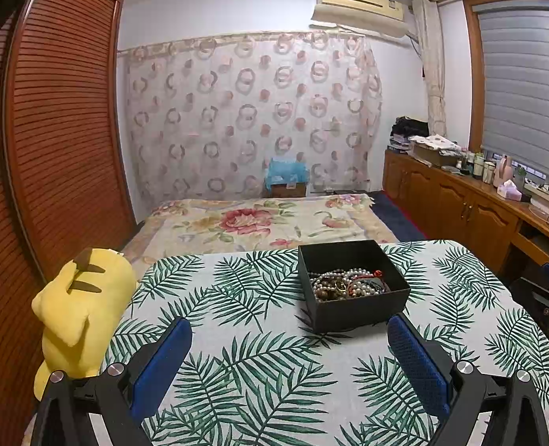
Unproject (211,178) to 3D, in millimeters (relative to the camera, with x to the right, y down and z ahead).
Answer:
(-572, -409, 2137)

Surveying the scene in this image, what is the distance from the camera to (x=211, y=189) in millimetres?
2178

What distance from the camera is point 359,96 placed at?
1.913 metres

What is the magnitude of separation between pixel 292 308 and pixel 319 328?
0.058 metres

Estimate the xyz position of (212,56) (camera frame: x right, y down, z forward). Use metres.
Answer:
(-0.553, -1.445, 1.691)

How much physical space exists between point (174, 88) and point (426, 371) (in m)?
2.295

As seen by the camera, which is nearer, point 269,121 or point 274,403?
point 274,403

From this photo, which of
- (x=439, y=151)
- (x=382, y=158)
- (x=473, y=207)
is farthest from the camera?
(x=382, y=158)

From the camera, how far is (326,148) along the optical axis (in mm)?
2122

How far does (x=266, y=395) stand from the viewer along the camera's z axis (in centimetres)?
20.8

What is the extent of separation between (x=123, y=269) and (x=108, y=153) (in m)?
0.737

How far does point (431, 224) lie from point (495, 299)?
4.982 feet

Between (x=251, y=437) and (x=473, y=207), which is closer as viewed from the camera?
(x=251, y=437)

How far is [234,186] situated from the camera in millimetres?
2194

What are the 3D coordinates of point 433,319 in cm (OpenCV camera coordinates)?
(22.9, 13.5, 27.5)

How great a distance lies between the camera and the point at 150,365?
2.64 inches

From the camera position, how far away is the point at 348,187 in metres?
2.216

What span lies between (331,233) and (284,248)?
0.871 ft

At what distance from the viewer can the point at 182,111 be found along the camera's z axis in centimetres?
185.7

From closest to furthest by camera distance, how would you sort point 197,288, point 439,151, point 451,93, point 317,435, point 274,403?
point 317,435 → point 274,403 → point 197,288 → point 439,151 → point 451,93

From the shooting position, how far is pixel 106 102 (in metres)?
0.895

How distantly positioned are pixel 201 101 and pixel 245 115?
1.352 feet

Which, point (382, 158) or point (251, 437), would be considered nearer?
point (251, 437)
